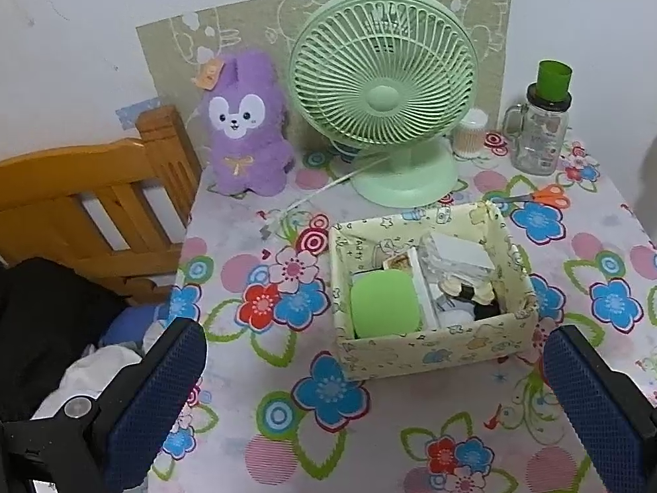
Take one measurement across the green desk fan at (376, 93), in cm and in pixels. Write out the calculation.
Actual size: about 21.2 cm
Edge pixels: (288, 76), (465, 111)
Apparent size = sqrt((465 - 288)^2 + (111 - 76)^2) = 180 px
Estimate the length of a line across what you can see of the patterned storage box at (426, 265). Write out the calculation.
Actual size: about 17.6 cm
Edge pixels: (418, 209), (442, 367)
Apparent size = sqrt((442 - 418)^2 + (367 - 209)^2) = 160 px
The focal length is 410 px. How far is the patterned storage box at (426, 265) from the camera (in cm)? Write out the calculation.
Distance = focal length * actual size / apparent size = 410 * 17.6 / 160 = 45.1 cm
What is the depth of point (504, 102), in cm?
70.6
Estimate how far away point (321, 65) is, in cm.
41.3
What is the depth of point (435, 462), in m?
0.345
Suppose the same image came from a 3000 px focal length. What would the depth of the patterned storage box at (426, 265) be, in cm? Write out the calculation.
Distance = focal length * actual size / apparent size = 3000 * 17.6 / 160 = 330.0 cm
